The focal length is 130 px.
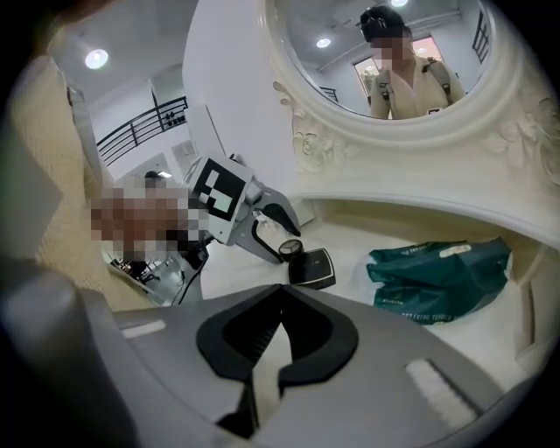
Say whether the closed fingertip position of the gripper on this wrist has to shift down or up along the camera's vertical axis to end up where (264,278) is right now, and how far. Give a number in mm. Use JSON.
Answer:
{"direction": "down", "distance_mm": 50}

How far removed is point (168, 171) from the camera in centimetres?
255.4

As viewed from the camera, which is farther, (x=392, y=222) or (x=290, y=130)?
(x=290, y=130)

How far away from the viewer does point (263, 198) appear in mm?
200

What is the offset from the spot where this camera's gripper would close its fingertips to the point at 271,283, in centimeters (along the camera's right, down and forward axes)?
(-1.2, 5.1, 10.3)

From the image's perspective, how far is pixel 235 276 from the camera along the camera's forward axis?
0.830 feet

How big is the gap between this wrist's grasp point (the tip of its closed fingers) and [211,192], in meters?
0.105

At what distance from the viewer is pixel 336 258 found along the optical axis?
0.682 feet

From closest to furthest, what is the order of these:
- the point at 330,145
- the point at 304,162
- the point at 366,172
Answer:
1. the point at 366,172
2. the point at 330,145
3. the point at 304,162

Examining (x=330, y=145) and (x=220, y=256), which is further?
(x=220, y=256)

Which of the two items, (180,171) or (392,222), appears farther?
(180,171)

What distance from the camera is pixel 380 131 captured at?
7.01 inches

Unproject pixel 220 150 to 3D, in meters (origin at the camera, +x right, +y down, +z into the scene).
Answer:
(-0.701, -0.792, 1.292)

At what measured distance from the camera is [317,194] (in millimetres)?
252

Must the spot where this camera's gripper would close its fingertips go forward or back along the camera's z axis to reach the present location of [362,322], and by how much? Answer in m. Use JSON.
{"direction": "back", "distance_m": 0.056}

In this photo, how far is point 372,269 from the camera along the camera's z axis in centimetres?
10.2

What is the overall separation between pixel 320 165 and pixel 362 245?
248mm

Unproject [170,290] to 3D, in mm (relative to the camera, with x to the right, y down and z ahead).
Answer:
(-1893, 1177, 1667)

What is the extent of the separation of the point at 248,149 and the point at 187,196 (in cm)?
78.9

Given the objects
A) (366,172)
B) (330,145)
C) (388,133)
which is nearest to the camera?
(388,133)

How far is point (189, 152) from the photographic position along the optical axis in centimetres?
264.9

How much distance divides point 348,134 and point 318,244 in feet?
0.791

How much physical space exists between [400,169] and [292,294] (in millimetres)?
281

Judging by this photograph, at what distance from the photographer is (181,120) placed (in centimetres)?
259.3

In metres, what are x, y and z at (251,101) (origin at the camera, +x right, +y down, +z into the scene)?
(-0.145, -0.555, 0.479)

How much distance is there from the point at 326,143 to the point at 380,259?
0.295m

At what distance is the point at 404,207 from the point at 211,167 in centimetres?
32.9
